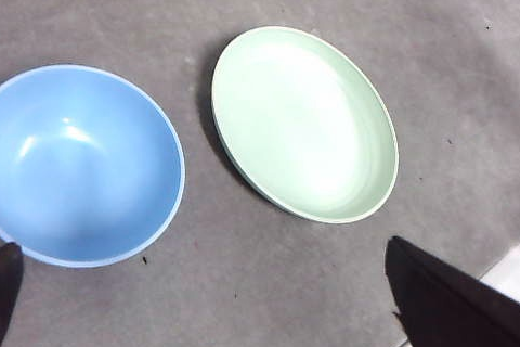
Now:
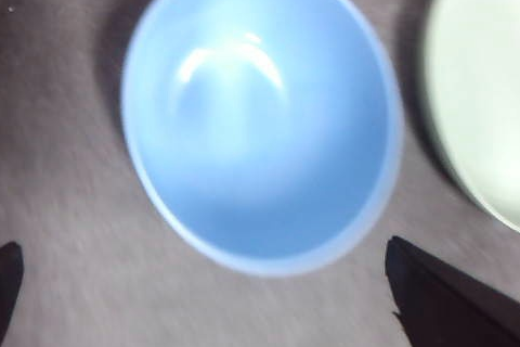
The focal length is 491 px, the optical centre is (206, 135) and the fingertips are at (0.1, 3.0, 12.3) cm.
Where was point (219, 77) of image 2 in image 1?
[49, 152]
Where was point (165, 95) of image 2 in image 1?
[7, 171]
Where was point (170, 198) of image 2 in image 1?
[25, 239]
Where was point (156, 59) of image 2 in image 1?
out of view
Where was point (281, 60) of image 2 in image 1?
[97, 134]
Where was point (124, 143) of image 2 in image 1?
out of view
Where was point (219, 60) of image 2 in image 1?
[47, 142]
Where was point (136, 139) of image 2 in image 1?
out of view
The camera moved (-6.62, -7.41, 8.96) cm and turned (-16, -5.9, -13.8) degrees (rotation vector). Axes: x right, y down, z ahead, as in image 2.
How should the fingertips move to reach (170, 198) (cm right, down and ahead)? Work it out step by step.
In image 1: (25, 239)
Lens distortion: small
Corrected for the turn = (25, 239) rotated by (16, 5.9, 13.8) degrees = (79, 62)
Disparity in y = 62 − 198 = -136 px
Pixels from centre = 62 − 135 = -73 px
Depth = (focal length × move down − pixels from centre × move ahead) ÷ disparity = (491 × (-7.41) − (-73) × 8.96) ÷ (-136) = (-3638.31 − (-654.08)) ÷ (-136) = -2984.23 ÷ (-136) = 21.9 cm
Right of the camera = (x − centre x) × depth ÷ focal length = (170 − 206) × 21.9 ÷ 491 = -1.6 cm
Down from the camera = (y − centre y) × depth ÷ focal length = (198 − 135) × 21.9 ÷ 491 = 2.8 cm
From the fingertips = (right, down, depth) − fingertips = (-1.6, 2.8, 21.9) − (0.1, 3.0, 12.3) = (-1.7, -0.2, 9.6) cm
Between the fingers? no
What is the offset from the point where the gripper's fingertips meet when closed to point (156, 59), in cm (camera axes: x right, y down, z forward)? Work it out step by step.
In image 1: out of view, so can't triangulate
Estimated depth ≈ 23.0 cm
Right of the camera = (x − centre x) × depth ÷ focal length = (156 − 206) × 23.0 ÷ 491 = -2.3 cm
Down from the camera = (y − centre y) × depth ÷ focal length = (59 − 135) × 23.0 ÷ 491 = -3.6 cm
From the fingertips = (right, down, depth) − fingertips = (-2.3, -3.6, 23.0) − (0.1, 3.0, 12.3) = (-2.4, -6.6, 10.7) cm
Between the fingers? no
